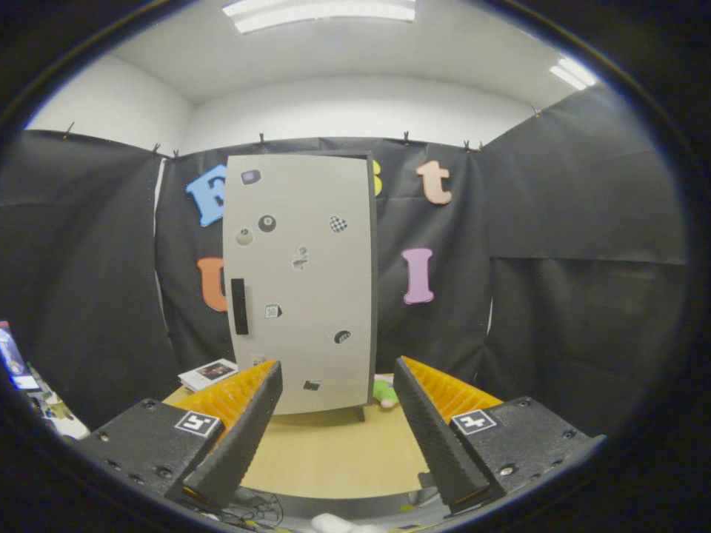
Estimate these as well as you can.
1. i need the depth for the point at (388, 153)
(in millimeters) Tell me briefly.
The scene depth at the point at (388, 153) is 1104 mm.
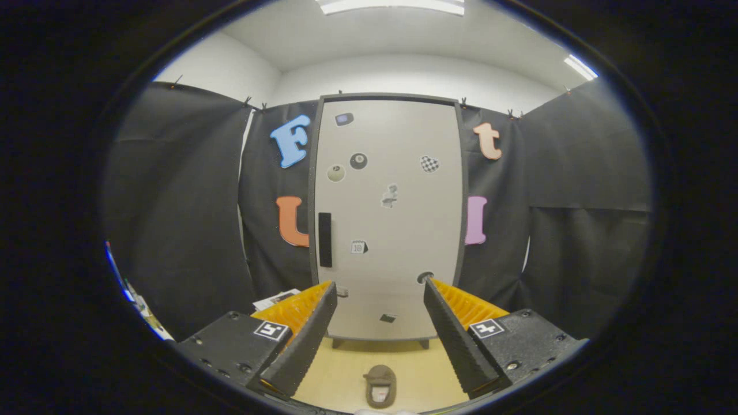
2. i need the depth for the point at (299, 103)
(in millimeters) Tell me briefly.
The scene depth at the point at (299, 103) is 1012 mm.
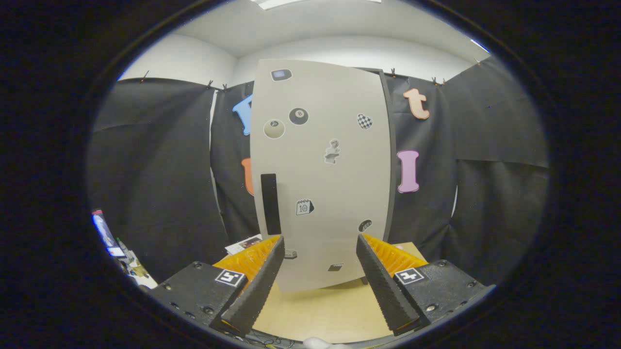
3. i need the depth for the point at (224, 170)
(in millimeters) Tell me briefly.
The scene depth at the point at (224, 170) is 916 mm.
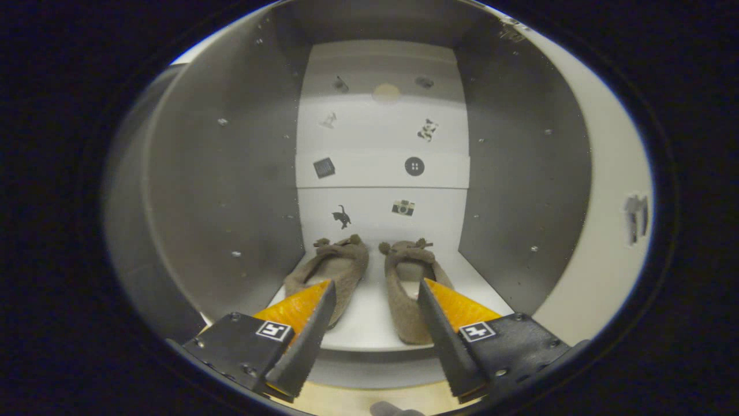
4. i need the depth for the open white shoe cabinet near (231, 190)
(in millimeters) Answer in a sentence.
The scene depth at the open white shoe cabinet near (231, 190) is 154 mm.
